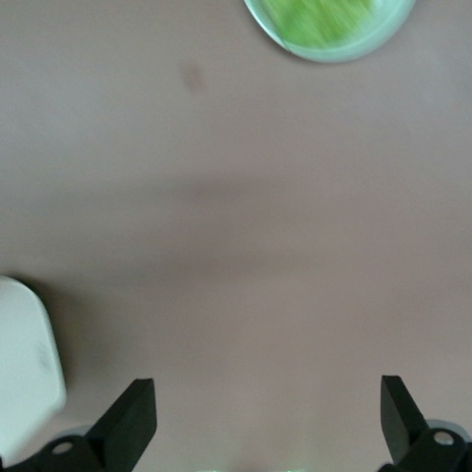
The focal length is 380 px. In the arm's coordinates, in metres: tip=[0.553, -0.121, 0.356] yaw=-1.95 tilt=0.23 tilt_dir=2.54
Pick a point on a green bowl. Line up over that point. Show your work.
Green bowl: pixel (377, 38)
Going straight down, the gripper lands at: (300, 202)
Error right in the picture ~ 0.091 m
Error up in the picture ~ 0.196 m
Picture right, in the arm's axes = (cos(yaw), sin(yaw)) = (cos(-1.95), sin(-1.95)) = (-0.370, -0.929)
Picture up, in the arm's axes = (-sin(yaw), cos(yaw)) = (0.929, -0.370)
Move = error right * picture right + error up * picture up = 0.091 * (-0.370, -0.929) + 0.196 * (0.929, -0.370) = (0.148, -0.157) m
New position = tip + move = (0.553, -0.121) + (0.148, -0.157) = (0.701, -0.278) m
Distance to move = sqrt(0.148**2 + (-0.157)**2) = 0.216 m
Lined up already (within 0.02 m)? 0.216 >= 0.02, so no
